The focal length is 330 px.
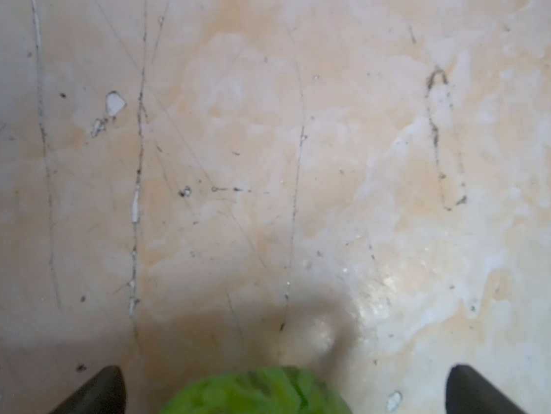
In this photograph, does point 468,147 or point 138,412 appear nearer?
point 138,412

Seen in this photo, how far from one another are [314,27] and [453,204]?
8.9 cm

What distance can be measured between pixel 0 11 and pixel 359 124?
0.13 meters

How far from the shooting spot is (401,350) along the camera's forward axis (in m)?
0.13

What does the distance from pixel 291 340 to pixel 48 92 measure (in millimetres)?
113

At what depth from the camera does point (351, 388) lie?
0.12 m

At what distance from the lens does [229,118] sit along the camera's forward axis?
4.72 inches

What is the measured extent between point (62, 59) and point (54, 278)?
2.59 inches

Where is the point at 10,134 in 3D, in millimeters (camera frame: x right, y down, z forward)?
(-82, -21, 105)

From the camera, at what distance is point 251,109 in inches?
4.80

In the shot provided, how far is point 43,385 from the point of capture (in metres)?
0.10

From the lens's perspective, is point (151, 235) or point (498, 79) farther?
point (498, 79)

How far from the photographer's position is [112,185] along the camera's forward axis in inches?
4.35

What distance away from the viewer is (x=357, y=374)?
126mm

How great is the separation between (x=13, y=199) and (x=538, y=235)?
0.20 meters

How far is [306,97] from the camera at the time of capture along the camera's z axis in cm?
12.7

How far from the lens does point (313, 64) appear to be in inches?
5.04

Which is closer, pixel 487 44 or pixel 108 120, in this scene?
pixel 108 120

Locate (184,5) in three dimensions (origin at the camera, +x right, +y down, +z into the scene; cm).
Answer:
(-3.2, -6.8, 11.8)

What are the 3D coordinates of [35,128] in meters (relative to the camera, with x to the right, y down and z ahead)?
(-0.075, -0.023, 0.106)

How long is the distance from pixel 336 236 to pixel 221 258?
43mm
